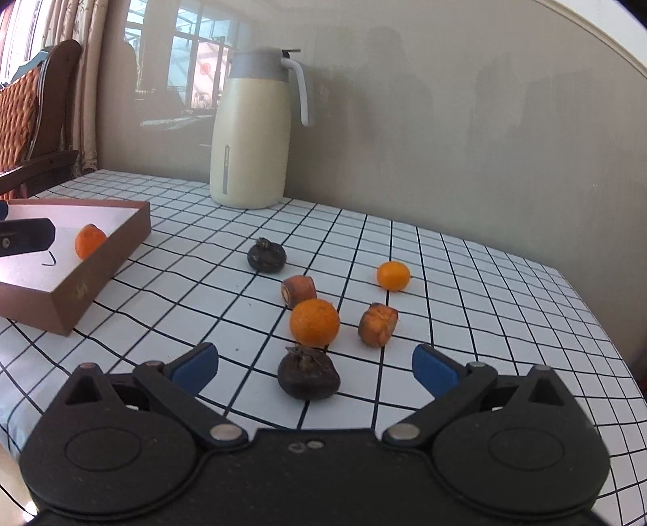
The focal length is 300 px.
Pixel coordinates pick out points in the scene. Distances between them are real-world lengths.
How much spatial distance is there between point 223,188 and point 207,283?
222 millimetres

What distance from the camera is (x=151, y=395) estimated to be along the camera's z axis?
0.068 m

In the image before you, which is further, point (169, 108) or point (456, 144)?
point (169, 108)

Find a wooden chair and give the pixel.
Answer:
[36,121]

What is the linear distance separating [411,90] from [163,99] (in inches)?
21.08

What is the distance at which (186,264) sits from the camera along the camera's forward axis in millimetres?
316

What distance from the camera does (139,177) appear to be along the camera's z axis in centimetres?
58.5

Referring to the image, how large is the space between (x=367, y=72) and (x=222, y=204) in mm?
349

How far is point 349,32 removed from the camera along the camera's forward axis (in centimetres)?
41.2

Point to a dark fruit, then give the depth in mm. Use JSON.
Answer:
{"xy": [309, 378], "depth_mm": 185}

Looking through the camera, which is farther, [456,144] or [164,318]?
[456,144]

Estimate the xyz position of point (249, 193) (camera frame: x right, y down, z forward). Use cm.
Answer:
(-10.7, -12.9, 46.2)

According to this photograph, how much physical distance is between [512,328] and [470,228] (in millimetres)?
282

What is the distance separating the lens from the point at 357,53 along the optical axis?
43.0 cm

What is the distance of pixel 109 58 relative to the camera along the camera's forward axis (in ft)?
1.677

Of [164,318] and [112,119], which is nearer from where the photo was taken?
[164,318]

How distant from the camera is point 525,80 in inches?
14.31

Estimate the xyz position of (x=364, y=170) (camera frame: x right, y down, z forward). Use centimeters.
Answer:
(9.0, -19.2, 52.9)

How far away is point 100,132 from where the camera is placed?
0.622 m

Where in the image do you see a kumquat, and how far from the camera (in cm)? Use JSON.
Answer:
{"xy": [393, 276], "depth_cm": 31.4}
